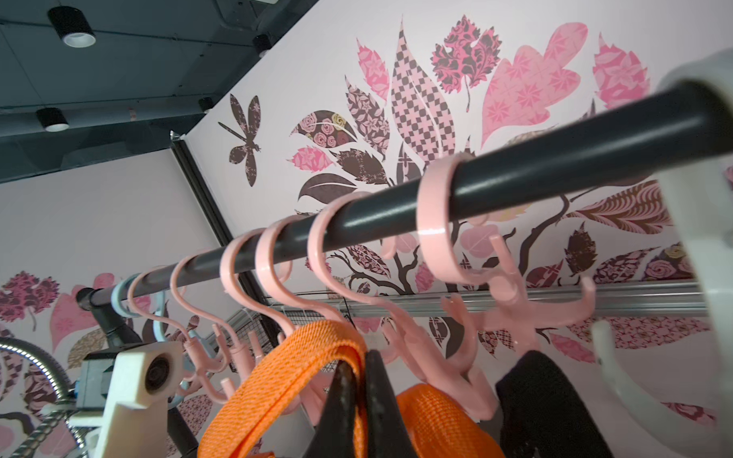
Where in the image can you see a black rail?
<527, 162>
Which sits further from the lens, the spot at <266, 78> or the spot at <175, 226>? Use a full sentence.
Of the spot at <175, 226> and the spot at <266, 78>, the camera is farther from the spot at <175, 226>.
